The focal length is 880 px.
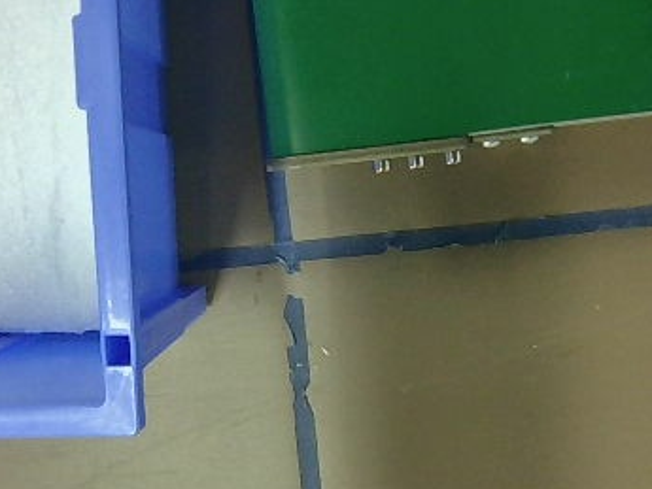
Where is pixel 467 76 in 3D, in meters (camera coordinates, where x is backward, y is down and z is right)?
(-0.346, -0.065, 0.055)

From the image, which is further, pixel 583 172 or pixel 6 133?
pixel 583 172

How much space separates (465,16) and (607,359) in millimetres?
184

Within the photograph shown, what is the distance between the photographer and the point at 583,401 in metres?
0.427

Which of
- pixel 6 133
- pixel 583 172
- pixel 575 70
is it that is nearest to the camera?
pixel 575 70

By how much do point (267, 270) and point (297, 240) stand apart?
2.1 cm

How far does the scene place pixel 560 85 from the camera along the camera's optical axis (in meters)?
0.344

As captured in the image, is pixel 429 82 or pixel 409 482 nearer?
pixel 429 82

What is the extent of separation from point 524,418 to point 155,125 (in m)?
0.224

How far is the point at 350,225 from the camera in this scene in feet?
1.394

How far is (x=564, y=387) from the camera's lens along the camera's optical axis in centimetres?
42.7

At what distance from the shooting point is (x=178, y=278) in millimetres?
422

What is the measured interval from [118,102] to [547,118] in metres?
0.164

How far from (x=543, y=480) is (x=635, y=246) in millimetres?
123

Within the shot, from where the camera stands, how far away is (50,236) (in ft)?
1.300

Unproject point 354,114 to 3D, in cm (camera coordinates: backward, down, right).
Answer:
(-34.9, -5.1, 1.1)

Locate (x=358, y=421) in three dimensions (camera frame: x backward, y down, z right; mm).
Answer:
(-431, 88, 16)

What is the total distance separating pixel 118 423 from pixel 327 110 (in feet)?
0.478

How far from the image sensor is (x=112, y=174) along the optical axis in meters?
0.287

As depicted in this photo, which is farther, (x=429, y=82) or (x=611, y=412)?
(x=611, y=412)

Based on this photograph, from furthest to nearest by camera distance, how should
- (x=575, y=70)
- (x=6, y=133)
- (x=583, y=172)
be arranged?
1. (x=583, y=172)
2. (x=6, y=133)
3. (x=575, y=70)

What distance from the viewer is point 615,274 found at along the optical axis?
0.422m

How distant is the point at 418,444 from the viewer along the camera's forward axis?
0.431 meters
